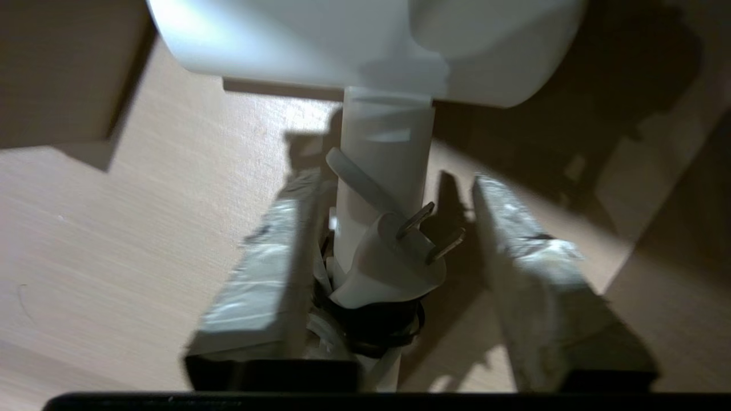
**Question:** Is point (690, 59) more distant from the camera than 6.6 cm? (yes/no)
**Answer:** yes

